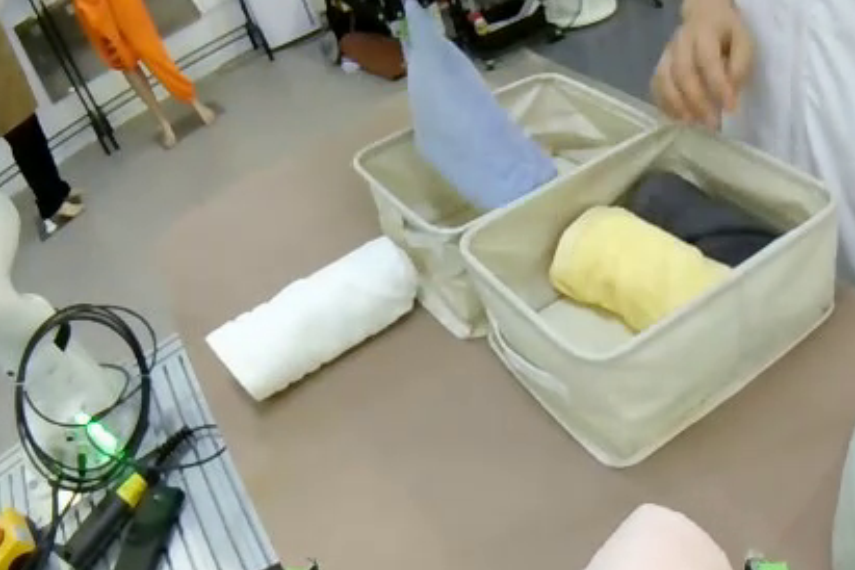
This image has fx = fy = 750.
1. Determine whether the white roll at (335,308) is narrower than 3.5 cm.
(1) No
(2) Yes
1
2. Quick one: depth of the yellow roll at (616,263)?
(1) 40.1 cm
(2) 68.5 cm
2
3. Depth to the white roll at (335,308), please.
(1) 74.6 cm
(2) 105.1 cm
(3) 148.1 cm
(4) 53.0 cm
1
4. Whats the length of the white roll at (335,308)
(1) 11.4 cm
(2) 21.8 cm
2
